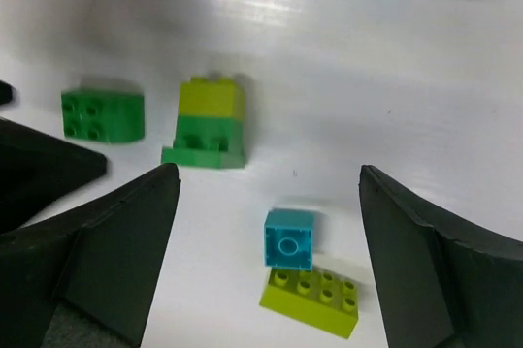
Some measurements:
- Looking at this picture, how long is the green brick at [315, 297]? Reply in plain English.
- The overall length of the green brick at [315, 297] works out to 6.3 centimetres.
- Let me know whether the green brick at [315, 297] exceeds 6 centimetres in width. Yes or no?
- No
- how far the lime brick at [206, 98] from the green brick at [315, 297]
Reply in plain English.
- The green brick at [315, 297] lies at a distance from the lime brick at [206, 98] of about 14.8 centimetres.
